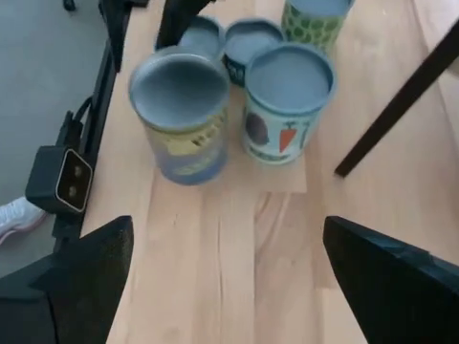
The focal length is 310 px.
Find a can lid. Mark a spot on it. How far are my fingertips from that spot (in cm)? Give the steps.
Where the fingertips would meet: pixel (234, 226), depth ≈ 10.9 cm
Can lid: pixel (290, 81), depth ≈ 23.1 cm
Ahead = object depth − fingertip depth = 23.1 − 10.9 = 12.2 cm
Right of the fingertips ≈ 5.4 cm
Down from the fingertips ≈ -8.7 cm
Total distance = √(ahead² + right² + down²) = √(12.2² + 5.4² + (-8.7)²) = 15.9 cm
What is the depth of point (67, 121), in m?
0.270
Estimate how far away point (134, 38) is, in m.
0.361
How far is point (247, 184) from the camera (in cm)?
28.2
